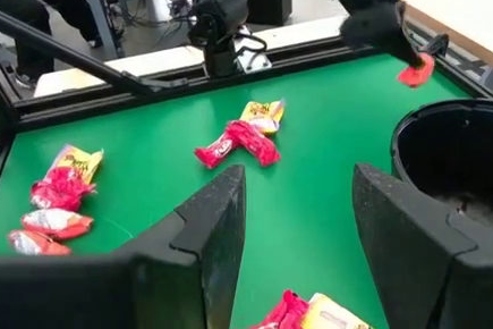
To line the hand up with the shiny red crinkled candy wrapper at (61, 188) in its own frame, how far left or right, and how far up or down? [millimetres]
left by 261 millimetres and down by 182 millimetres
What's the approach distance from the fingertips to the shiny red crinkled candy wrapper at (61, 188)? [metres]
0.300 metres
